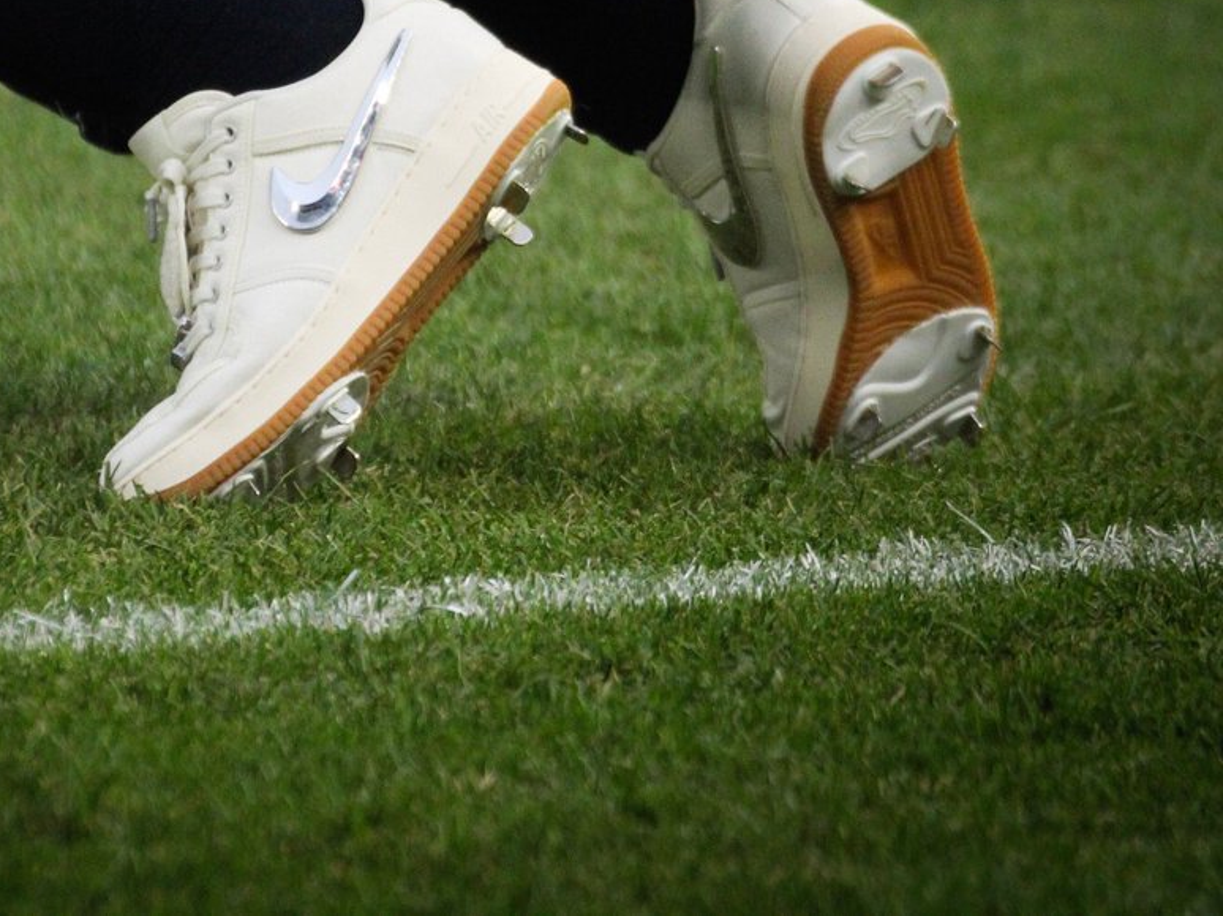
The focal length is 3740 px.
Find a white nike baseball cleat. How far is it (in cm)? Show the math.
Pixel: (326, 239)
Endpoints: (149, 491), (474, 26)
Apparent size = √((474 - 149)² + (491 - 26)²) = 567 px
True size ≈ 27.8 cm
Distance = focal length · true size / apparent size = 3740 · 27.8 / 567 = 183.4 cm
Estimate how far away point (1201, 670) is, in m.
1.70
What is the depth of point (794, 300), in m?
2.02
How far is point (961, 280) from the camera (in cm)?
200.4
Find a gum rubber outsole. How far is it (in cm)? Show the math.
Pixel: (903, 288)
Endpoints: (873, 26), (921, 447)
Apparent size = √((921 - 873)² + (447 - 26)²) = 424 px
True size ≈ 22.6 cm
Distance = focal length · true size / apparent size = 3740 · 22.6 / 424 = 199.3 cm
